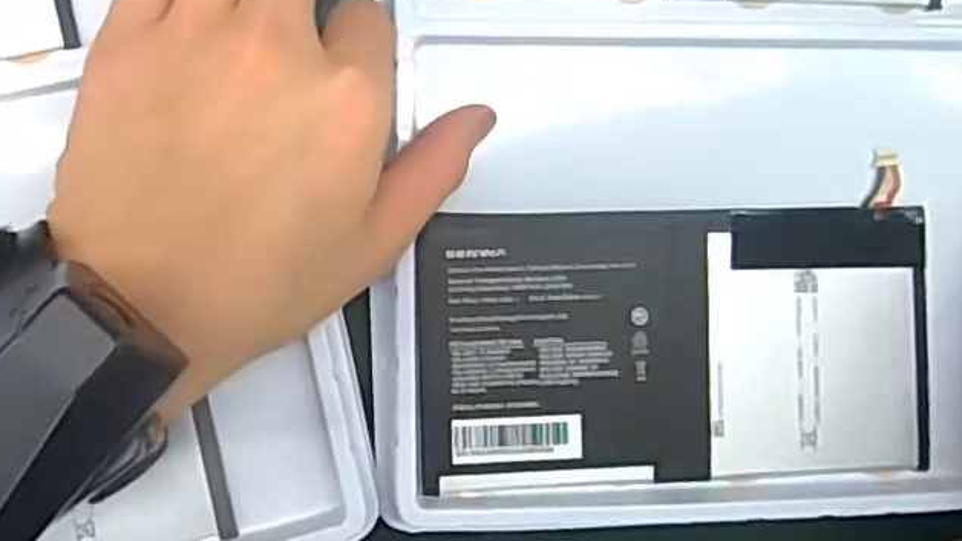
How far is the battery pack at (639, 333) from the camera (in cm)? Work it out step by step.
Opposite edges: (416, 359), (929, 346)
Real size ~ 17.2 cm
Size in the image = sqrt((929 - 416)**2 + (359 - 346)**2) = 513 px
Focal length ~ 880 px
Distance from the camera = focal length * real size / size in the image = 880 * 17.2 / 513 = 29.5 cm
